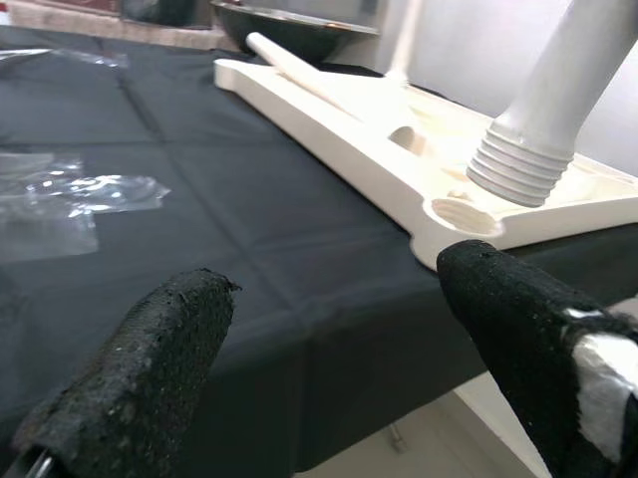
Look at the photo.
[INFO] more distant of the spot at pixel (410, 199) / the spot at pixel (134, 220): The spot at pixel (410, 199).
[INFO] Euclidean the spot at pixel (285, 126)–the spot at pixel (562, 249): 0.331 m.
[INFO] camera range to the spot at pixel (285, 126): 0.499 m.
